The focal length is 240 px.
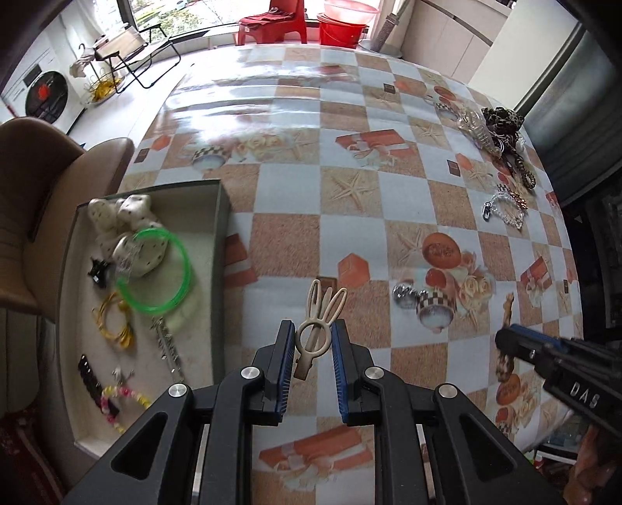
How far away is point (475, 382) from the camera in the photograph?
0.199m

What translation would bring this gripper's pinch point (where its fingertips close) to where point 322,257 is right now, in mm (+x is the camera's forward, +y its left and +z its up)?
(94, -8, 42)

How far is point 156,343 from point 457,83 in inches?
27.09

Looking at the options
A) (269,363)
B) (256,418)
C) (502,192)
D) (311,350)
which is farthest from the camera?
(502,192)

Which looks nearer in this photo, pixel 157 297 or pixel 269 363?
pixel 269 363

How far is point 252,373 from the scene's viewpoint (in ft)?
0.261

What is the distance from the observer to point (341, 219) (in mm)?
237

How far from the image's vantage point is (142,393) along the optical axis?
0.544 ft

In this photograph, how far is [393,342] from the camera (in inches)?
8.14

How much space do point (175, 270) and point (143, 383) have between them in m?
0.120

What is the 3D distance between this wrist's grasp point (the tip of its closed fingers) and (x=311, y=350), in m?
0.014

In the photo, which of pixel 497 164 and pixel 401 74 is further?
pixel 401 74

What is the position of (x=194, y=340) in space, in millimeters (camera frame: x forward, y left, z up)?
(189, 107, -67)

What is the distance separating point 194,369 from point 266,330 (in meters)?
0.078

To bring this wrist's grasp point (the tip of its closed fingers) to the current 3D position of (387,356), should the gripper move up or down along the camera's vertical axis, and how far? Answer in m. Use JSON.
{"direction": "down", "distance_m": 0.049}

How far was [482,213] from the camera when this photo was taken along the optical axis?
0.850 ft

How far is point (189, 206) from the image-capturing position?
21.9 centimetres

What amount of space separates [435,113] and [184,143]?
393 millimetres

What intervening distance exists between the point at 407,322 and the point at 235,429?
195 mm

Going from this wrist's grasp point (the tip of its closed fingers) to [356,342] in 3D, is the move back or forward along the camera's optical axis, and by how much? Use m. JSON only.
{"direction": "forward", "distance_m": 0.074}

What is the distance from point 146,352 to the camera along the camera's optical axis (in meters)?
0.178

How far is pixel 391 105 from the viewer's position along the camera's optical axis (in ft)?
0.984

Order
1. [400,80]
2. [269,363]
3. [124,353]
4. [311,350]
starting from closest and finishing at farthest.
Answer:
[269,363], [311,350], [124,353], [400,80]

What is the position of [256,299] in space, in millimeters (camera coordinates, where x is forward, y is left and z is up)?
(209, 51, -31)

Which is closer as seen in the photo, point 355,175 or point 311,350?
point 311,350

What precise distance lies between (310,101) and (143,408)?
0.429 metres

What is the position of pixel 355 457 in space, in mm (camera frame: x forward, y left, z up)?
(172, -40, -183)
